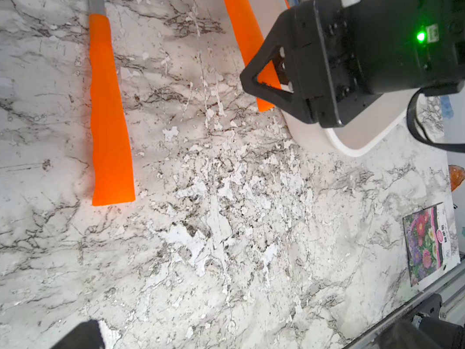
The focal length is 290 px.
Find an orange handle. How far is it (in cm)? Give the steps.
Location: (111, 142)
Endpoints: (108, 21), (114, 203)
Size in the image = sqrt((114 - 108)**2 + (203 - 21)**2) = 182 px
Actual size ~ 14.0 cm
Depth = focal length * actual size / size in the image = 290 * 14.0 / 182 = 22.3 cm
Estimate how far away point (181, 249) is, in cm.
27.2
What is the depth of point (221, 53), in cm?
31.6
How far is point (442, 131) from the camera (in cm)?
64.7
